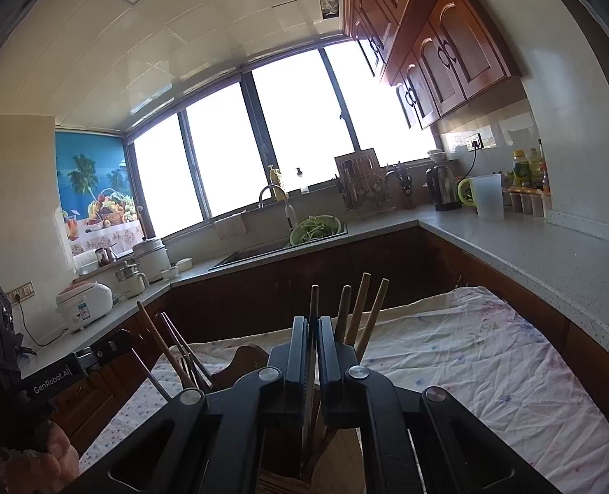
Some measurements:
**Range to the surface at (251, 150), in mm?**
1664

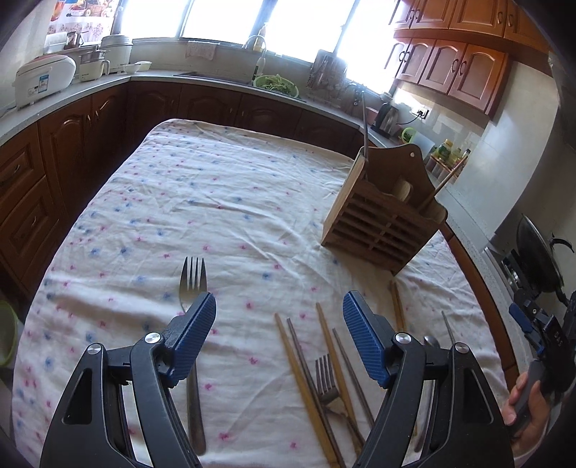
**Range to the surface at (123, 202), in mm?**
247

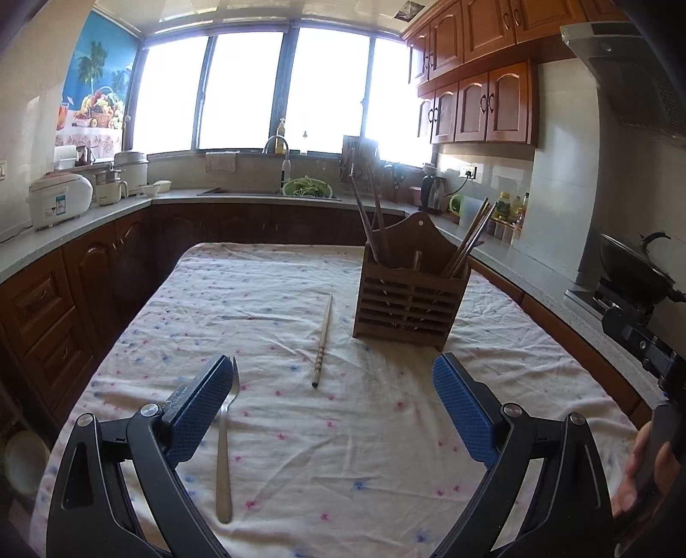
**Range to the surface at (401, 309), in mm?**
346

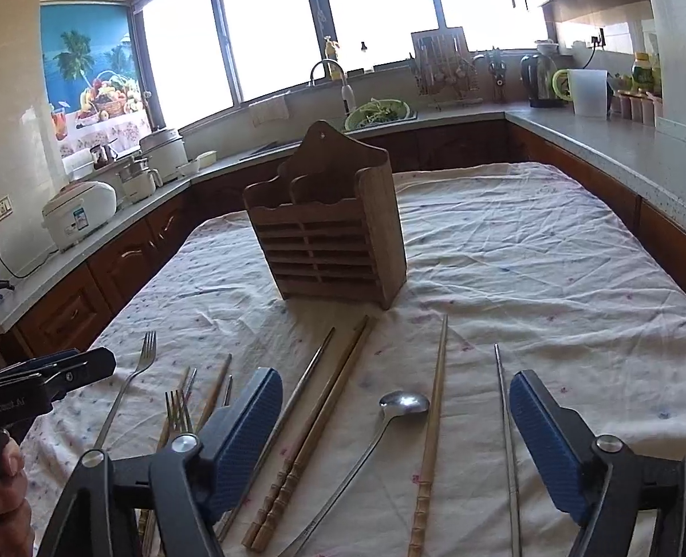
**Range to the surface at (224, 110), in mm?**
1827

